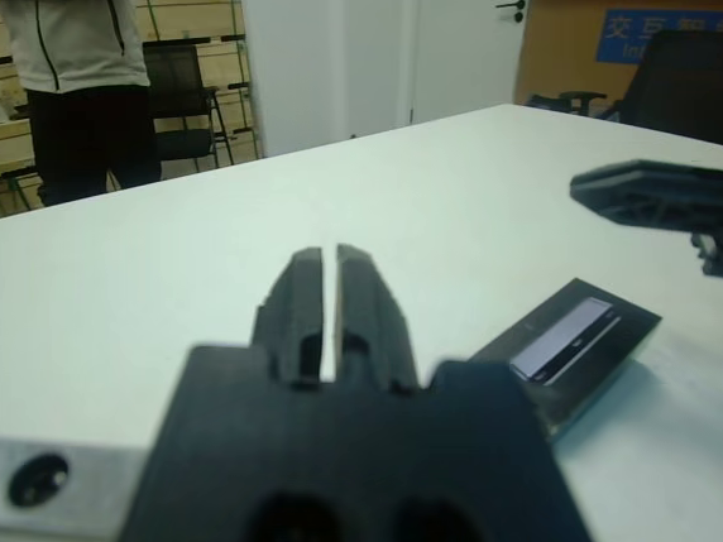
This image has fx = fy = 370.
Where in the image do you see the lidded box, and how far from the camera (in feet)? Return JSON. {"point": [571, 348], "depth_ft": 0.8}
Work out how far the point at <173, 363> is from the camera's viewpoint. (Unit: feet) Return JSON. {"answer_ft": 0.9}
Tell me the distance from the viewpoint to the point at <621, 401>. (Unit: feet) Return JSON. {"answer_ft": 0.8}
